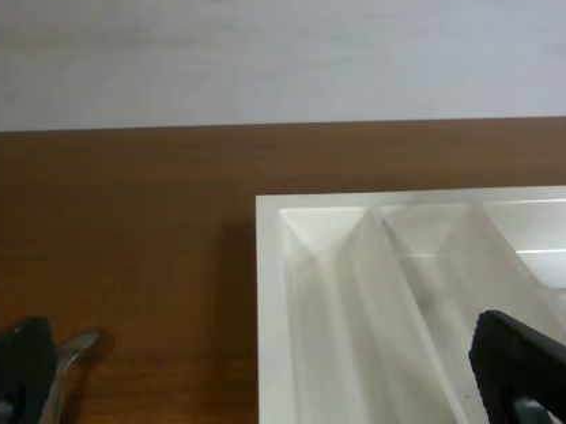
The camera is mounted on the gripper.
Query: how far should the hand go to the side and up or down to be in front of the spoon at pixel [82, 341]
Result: 0.124 m to the left and 0.156 m down, then it's aligned.
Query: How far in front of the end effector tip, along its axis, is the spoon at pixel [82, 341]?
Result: It's 0.147 m.
